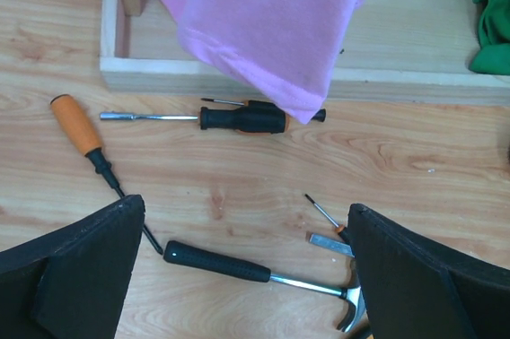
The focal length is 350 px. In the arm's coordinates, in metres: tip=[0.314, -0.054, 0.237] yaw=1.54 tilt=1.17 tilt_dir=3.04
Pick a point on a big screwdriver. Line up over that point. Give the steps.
Big screwdriver: pixel (74, 121)
Going straight down, the gripper lands at: (209, 242)
Offset right in the picture ≈ -0.140 m
Offset up in the picture ≈ 0.107 m
Picture right, in the arm's axes = (cos(yaw), sin(yaw)) = (cos(1.54), sin(1.54)) = (0.031, 1.000)
Picture up, in the arm's axes = (-sin(yaw), cos(yaw)) = (-1.000, 0.031)
Move = offset right × picture right + offset up × picture up = -0.140 × (0.031, 1.000) + 0.107 × (-1.000, 0.031) = (-0.111, -0.137) m
Goal = tip + move = (0.314, -0.054) + (-0.111, -0.137) = (0.203, -0.191) m
Distance to move = √((-0.111)² + (-0.137)²) = 0.176 m
Lined up already (within 0.02 m)? 0.176 ≥ 0.02, so no
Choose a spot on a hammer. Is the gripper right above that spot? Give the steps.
Hammer: pixel (181, 254)
Going straight down, the gripper lands at: (209, 242)
Offset right in the picture ≈ -0.027 m
Offset up in the picture ≈ -0.014 m
Picture right, in the arm's axes = (cos(yaw), sin(yaw)) = (cos(1.54), sin(1.54)) = (0.031, 1.000)
Picture up, in the arm's axes = (-sin(yaw), cos(yaw)) = (-1.000, 0.031)
Move = offset right × picture right + offset up × picture up = -0.027 × (0.031, 1.000) + (-0.014) × (-1.000, 0.031) = (0.013, -0.027) m
Goal = tip + move = (0.314, -0.054) + (0.013, -0.027) = (0.327, -0.081) m
Distance to move = √(0.013² + (-0.027)²) = 0.030 m
Lined up (within 0.02 m)? 0.030 ≥ 0.02, so no
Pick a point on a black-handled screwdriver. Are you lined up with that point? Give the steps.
Black-handled screwdriver: pixel (251, 103)
Going straight down, the gripper lands at: (209, 242)
Offset right in the picture ≈ 0.036 m
Offset up in the picture ≈ 0.150 m
Picture right, in the arm's axes = (cos(yaw), sin(yaw)) = (cos(1.54), sin(1.54)) = (0.031, 1.000)
Picture up, in the arm's axes = (-sin(yaw), cos(yaw)) = (-1.000, 0.031)
Move = offset right × picture right + offset up × picture up = 0.036 × (0.031, 1.000) + 0.150 × (-1.000, 0.031) = (-0.149, 0.041) m
Goal = tip + move = (0.314, -0.054) + (-0.149, 0.041) = (0.165, -0.013) m
Distance to move = √((-0.149)² + 0.041²) = 0.155 m
Lined up (within 0.02 m)? 0.155 ≥ 0.02, so no
